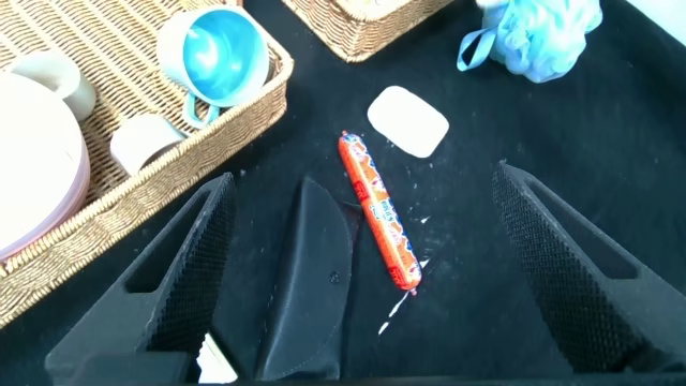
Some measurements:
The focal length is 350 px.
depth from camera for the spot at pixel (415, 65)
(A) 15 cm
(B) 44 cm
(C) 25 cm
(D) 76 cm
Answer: B
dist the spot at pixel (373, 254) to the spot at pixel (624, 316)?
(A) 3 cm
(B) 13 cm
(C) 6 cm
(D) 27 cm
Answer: D
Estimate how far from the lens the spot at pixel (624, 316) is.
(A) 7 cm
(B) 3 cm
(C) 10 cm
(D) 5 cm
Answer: A
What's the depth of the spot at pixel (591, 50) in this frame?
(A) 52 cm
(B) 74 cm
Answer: A
